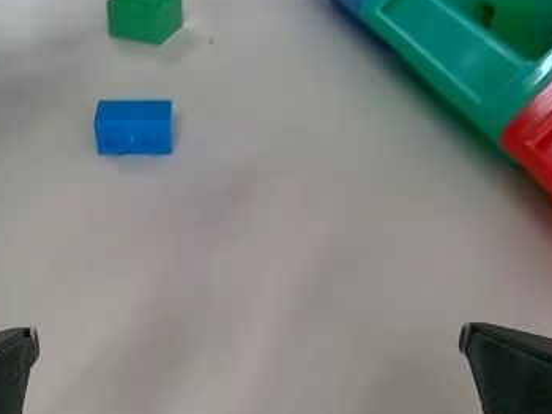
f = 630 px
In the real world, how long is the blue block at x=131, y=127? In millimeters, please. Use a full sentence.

The physical length of the blue block at x=131, y=127 comes to roughly 31 mm.

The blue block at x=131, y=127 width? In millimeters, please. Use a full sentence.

A gripper closing on the blue block at x=131, y=127 needs an opening of about 22 mm.

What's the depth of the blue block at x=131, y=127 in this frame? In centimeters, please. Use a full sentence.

The distance from the camera to the blue block at x=131, y=127 is 25 cm.

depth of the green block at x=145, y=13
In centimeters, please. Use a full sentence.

The green block at x=145, y=13 has a depth from the camera of 33 cm.

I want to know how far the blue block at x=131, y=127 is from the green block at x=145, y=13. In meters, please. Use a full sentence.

The straight-line distance between the blue block at x=131, y=127 and the green block at x=145, y=13 is 0.11 m.

